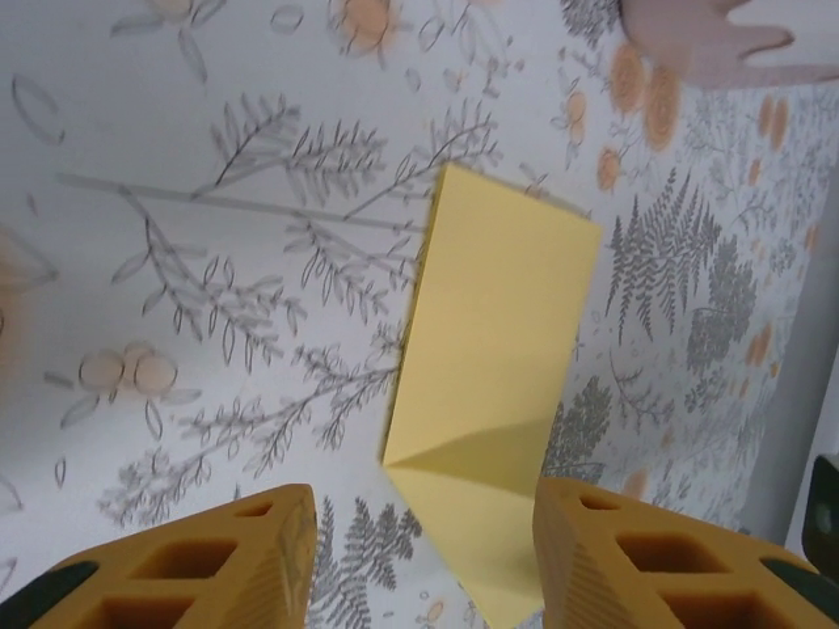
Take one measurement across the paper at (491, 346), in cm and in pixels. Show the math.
Actual size ~ 15.4 cm
Edges: (455, 574), (516, 191)
Size in the image = sqrt((516 - 455)**2 + (574 - 191)**2) = 388 px
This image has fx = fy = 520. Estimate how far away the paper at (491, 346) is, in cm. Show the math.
Depth = focal length * actual size / size in the image = 520 * 15.4 / 388 = 20.6 cm
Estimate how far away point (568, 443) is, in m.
0.257
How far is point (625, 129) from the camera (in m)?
0.232
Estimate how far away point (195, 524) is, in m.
0.074
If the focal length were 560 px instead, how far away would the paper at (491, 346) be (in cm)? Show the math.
Depth = focal length * actual size / size in the image = 560 * 15.4 / 388 = 22.2 cm
